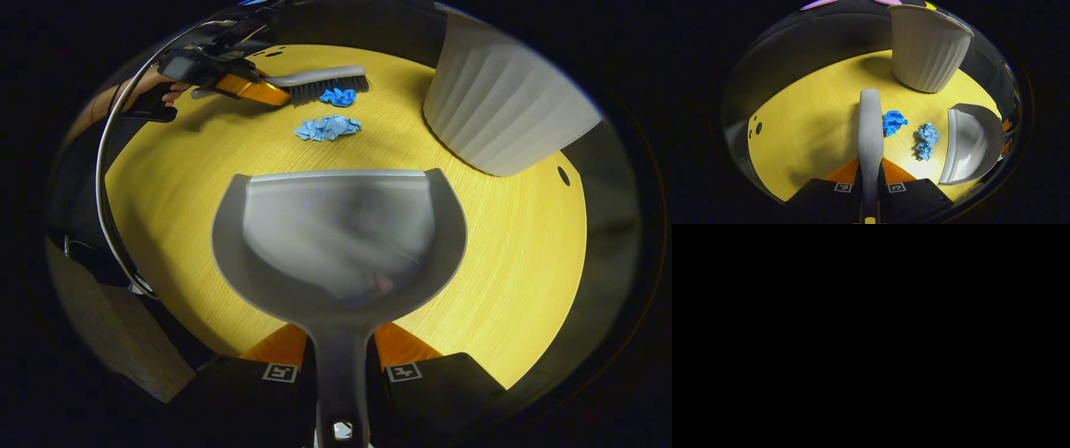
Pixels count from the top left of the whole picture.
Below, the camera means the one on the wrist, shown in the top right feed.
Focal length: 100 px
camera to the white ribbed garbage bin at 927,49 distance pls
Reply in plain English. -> Its depth is about 5.1 in.
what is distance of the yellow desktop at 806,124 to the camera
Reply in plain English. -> Roughly 7.6 in.
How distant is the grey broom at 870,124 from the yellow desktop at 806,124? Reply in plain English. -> About 6.3 in, straight-line.
